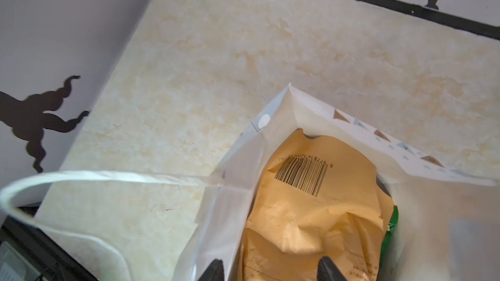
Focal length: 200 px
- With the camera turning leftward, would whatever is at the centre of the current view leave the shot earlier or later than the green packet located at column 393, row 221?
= later
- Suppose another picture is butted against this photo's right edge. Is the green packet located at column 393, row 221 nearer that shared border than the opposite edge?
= yes
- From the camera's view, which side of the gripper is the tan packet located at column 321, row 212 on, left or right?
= right
